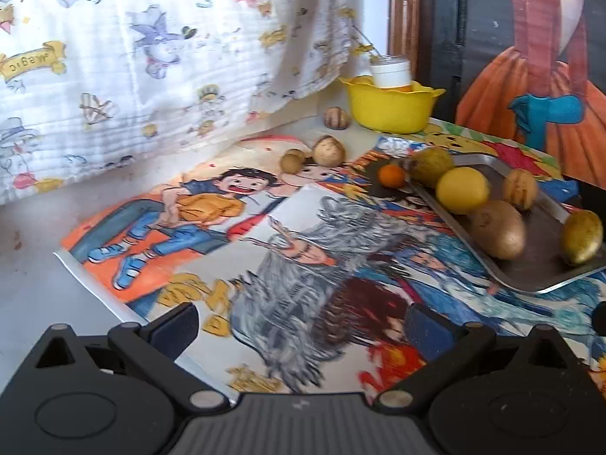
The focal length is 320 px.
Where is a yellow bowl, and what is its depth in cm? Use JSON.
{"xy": [390, 108], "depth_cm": 56.6}
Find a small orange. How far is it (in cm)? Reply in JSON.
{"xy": [391, 176], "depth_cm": 38.9}
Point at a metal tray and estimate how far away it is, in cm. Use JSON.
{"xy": [547, 226], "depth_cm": 31.4}
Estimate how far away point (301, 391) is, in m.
0.15
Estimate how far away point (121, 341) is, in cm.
8.0
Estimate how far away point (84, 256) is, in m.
0.24
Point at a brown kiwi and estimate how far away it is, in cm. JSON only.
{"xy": [498, 229], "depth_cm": 24.5}
